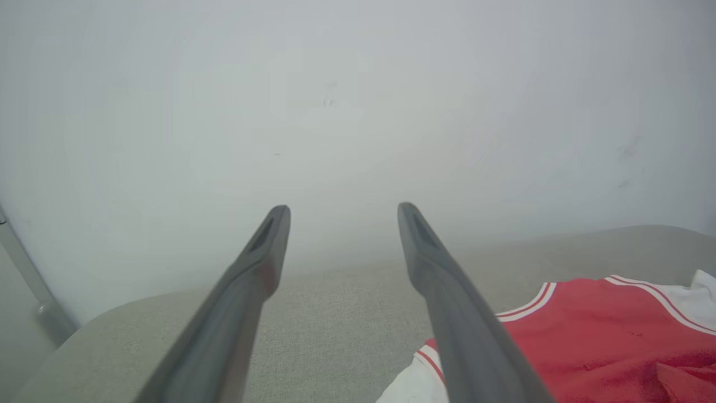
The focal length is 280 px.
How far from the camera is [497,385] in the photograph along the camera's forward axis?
0.048m

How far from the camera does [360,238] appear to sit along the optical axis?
617 millimetres

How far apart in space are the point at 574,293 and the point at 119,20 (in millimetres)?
769

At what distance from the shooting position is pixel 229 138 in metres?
0.503

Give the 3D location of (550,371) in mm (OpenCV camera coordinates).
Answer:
(179, 165, 243)

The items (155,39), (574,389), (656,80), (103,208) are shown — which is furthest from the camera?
(656,80)

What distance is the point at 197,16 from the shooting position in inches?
16.87

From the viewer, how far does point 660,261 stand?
1.334ft

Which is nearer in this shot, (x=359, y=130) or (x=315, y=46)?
(x=315, y=46)

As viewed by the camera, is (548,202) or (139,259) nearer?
(139,259)

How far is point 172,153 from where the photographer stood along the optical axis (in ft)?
1.633

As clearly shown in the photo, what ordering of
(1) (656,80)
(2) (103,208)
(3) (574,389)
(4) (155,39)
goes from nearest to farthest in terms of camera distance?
(3) (574,389) < (4) (155,39) < (2) (103,208) < (1) (656,80)

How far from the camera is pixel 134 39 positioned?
425 mm

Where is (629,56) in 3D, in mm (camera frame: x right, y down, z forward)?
(593, -298, 556)

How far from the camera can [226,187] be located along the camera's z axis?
53.4 centimetres

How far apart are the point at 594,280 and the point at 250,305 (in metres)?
0.464

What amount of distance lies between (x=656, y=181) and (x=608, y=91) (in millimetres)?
338

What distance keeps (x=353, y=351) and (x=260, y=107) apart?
418 mm

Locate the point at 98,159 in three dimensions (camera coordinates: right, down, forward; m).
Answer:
(-0.470, -0.062, 0.481)

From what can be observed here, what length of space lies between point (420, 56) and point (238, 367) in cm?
54.6

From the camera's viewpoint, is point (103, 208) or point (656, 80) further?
point (656, 80)

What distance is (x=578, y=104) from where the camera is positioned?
1.905 feet

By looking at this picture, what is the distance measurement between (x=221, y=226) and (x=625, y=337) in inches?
25.10
